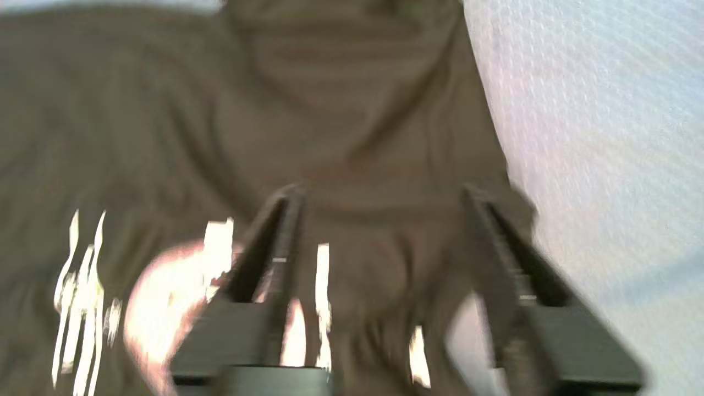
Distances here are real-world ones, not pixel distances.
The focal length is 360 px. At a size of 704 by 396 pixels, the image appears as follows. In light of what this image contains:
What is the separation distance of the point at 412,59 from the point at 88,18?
0.235 meters

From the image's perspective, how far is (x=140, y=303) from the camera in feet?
0.810

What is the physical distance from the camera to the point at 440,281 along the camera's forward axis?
232 mm

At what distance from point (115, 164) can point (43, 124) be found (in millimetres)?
69

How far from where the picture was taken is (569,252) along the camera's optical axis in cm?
22.9

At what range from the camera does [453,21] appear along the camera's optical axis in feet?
0.808

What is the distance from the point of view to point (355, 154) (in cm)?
24.4

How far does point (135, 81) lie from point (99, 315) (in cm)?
16.7

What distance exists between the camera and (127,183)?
9.65 inches

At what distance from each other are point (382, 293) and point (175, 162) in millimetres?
162

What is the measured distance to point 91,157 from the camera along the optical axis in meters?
0.251

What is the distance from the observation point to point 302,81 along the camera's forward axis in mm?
248

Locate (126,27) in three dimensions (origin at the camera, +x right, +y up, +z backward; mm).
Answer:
(-158, 121, -249)

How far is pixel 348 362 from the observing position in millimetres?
228

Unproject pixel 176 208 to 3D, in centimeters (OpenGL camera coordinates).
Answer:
(-11.8, -0.6, -23.9)

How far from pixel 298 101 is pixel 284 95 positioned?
11 mm

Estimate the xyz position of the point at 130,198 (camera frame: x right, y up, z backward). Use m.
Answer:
(-0.153, 0.001, -0.245)

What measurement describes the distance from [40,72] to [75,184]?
87 mm
